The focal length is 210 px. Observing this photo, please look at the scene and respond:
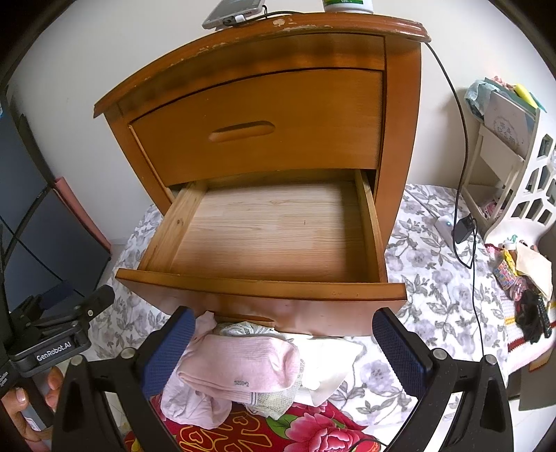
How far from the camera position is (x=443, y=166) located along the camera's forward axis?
56.0cm

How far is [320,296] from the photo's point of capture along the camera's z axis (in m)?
0.188

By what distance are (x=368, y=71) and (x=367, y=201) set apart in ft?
0.613

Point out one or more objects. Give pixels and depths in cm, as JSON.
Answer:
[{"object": "floral bedding", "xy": [434, 278], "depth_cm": 42.5}, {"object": "open drawer", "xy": [263, 288], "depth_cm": 20.2}]

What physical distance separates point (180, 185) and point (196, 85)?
0.782 feet

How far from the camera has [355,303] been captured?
0.183 metres

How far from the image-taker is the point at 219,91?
0.214m

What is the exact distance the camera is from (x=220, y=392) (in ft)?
0.637

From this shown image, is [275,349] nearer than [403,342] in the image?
No

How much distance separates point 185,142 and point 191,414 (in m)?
0.379

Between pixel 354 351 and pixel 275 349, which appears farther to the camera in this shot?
pixel 354 351

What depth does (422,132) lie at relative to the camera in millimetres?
496

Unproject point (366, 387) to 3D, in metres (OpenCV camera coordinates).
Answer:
(0.165, 0.277, 0.325)

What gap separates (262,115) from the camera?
241 millimetres

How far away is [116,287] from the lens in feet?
1.908

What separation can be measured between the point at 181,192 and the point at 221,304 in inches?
10.92

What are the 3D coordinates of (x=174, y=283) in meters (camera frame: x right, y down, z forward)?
(-0.125, 0.045, 0.224)

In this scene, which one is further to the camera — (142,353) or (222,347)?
(222,347)
